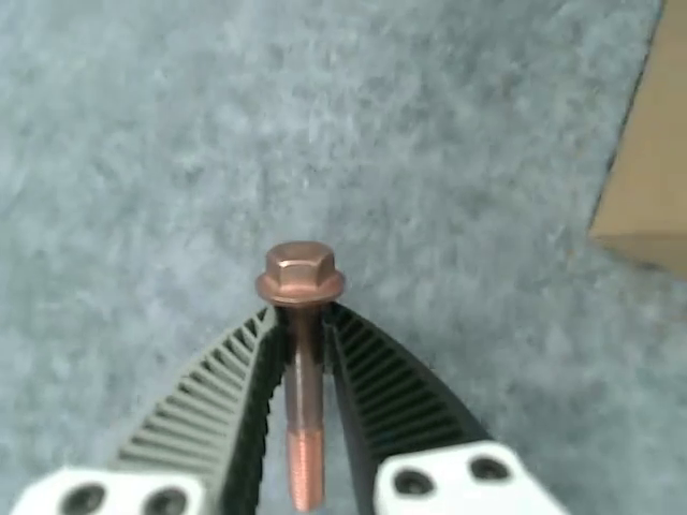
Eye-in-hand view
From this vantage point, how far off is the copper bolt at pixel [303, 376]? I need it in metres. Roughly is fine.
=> 0.12 metres, roughly.
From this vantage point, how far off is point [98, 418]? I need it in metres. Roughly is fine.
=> 0.14 metres, roughly.
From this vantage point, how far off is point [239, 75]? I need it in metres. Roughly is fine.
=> 0.15 metres, roughly.
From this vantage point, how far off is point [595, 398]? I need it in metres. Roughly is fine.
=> 0.15 metres, roughly.
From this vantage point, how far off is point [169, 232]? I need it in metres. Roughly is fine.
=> 0.14 metres, roughly.
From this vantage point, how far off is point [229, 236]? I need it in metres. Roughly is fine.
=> 0.15 metres, roughly.
